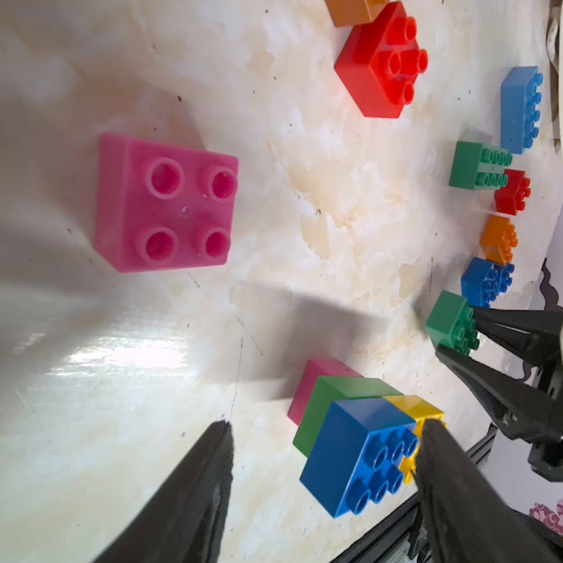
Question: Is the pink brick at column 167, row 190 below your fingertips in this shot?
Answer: No.

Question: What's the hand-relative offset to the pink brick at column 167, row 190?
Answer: Left by 4cm; up by 6cm; forward by 2cm.

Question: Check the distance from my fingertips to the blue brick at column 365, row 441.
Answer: 3cm.

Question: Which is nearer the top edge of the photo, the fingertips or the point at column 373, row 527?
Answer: The fingertips.

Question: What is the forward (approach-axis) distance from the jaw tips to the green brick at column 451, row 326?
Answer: 14cm.

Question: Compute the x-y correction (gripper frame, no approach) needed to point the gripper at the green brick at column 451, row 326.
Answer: Right by 9cm; down by 7cm.

